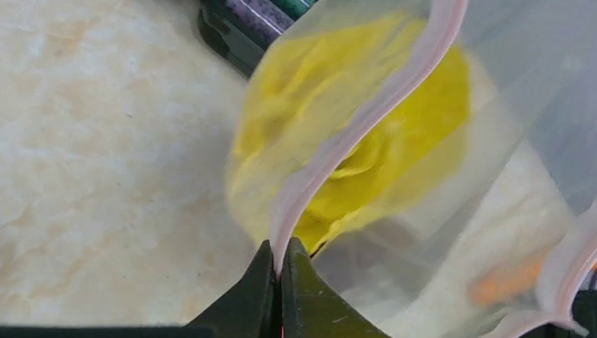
- How far is point 195,15 from me, looking through this camera? Roughly is fine.
- 52 cm from the camera.
- What's the distance to point 85,144 from the camera position? Roughly is fine.
- It's 42 cm away.
- What is the distance between the camera and point 50,83? Roughly is fine.
- Its depth is about 42 cm.
- Is it more than 33 cm from the camera to point 156,158?
- yes
- i need the depth for point 189,184
Roughly is fine.
- 45 cm from the camera.
- What's the distance from my viewpoint to point 167,53? Roughly is fine.
- Maybe 49 cm.
- Judge whether point 44,16 lies more than 60 cm away from the camera.
- no
